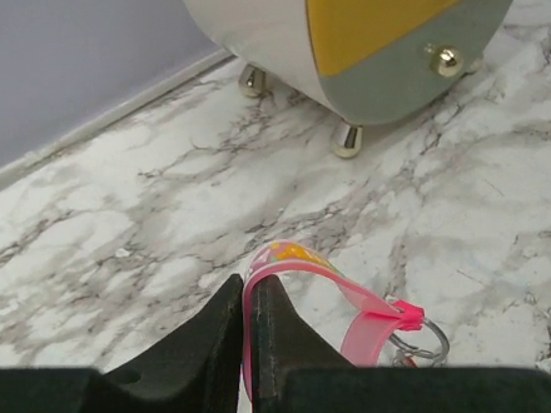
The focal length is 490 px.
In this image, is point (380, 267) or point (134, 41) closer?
point (380, 267)

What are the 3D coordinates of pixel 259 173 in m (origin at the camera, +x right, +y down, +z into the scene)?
(-0.013, -0.026, 0.396)

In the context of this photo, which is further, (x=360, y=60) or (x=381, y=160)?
(x=381, y=160)

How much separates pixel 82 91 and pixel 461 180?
13.98 inches

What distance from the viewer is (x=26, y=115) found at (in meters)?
0.454

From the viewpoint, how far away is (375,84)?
341 mm

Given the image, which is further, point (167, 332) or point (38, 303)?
point (38, 303)

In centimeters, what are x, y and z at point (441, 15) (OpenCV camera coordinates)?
(11.5, -13.2, 34.3)

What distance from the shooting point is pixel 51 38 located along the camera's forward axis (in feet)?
1.421

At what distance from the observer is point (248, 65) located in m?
0.455

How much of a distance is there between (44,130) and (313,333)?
449mm

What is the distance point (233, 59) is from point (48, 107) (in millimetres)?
188

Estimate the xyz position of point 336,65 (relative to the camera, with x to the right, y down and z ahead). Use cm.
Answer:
(3.7, -8.7, 30.6)

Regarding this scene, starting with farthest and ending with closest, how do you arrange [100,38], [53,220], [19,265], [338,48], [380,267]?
[100,38], [53,220], [19,265], [380,267], [338,48]

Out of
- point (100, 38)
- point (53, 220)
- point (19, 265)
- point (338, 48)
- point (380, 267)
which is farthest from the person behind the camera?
point (100, 38)

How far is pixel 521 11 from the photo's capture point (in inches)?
19.91

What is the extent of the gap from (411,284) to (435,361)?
0.052 m

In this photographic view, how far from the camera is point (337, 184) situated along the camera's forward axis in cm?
37.7

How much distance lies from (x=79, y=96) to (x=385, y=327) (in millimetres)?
415

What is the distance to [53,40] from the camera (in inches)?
17.10

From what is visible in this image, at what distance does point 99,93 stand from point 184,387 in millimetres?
472

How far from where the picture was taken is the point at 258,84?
0.458 metres

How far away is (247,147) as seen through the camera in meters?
0.420
